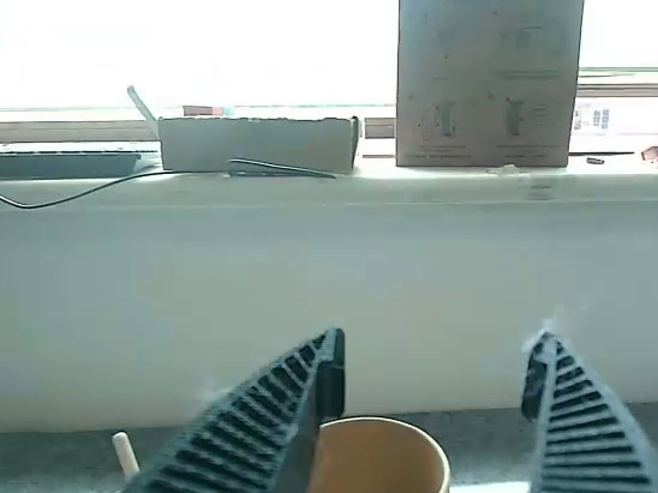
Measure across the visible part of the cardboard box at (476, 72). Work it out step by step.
Actual span ≈ 18.3 cm
Edges: (398, 72), (576, 72)
Span in the image = 576 − 398 = 178 px
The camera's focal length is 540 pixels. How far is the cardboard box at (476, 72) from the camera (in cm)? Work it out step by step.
Distance from the camera = focal length × actual span / span in the image = 540 × 18.3 / 178 = 55.5 cm
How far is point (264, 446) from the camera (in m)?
0.091
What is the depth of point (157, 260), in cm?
55.0
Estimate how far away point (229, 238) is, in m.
0.548
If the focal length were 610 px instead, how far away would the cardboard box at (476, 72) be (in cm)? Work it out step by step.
Distance from the camera = focal length × actual span / span in the image = 610 × 18.3 / 178 = 62.7 cm
